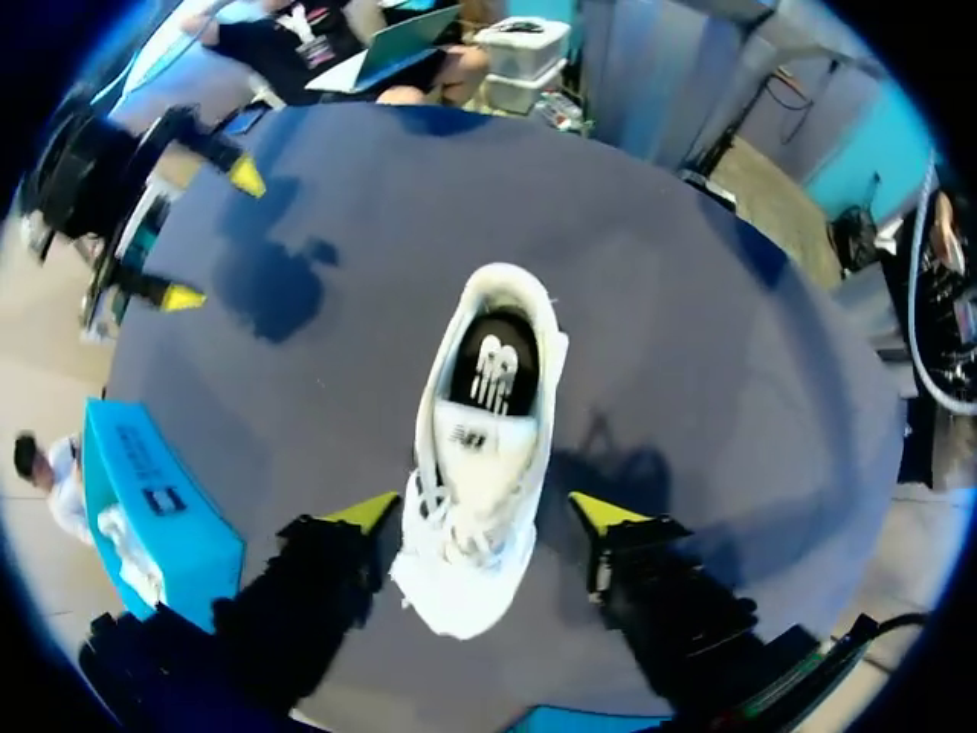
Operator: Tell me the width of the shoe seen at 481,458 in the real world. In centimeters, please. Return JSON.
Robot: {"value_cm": 7.7}
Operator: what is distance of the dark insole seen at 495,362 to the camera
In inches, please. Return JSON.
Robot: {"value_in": 9.3}
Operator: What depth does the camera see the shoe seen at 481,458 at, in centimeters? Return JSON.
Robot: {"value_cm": 17.0}
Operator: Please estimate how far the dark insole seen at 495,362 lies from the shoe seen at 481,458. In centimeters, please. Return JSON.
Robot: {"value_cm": 8.6}
